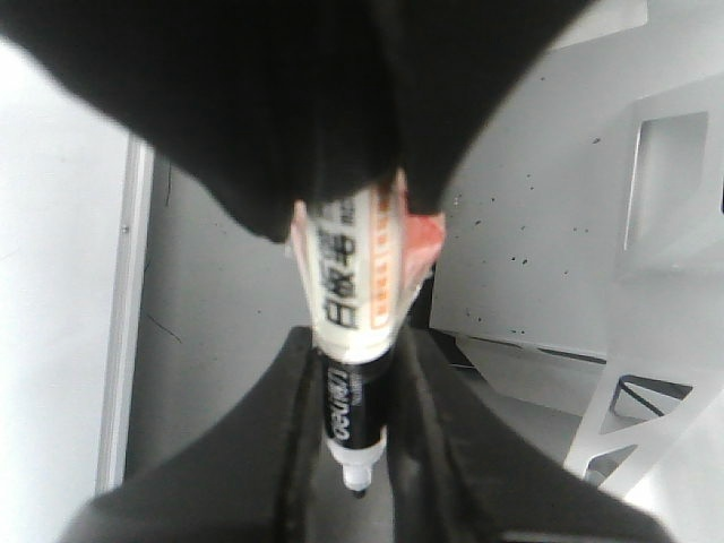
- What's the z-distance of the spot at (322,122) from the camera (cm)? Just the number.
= 7.0
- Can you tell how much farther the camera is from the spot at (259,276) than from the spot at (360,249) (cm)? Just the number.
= 91.9
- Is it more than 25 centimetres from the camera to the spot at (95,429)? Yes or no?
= Yes.
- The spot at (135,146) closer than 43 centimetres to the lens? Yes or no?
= Yes.
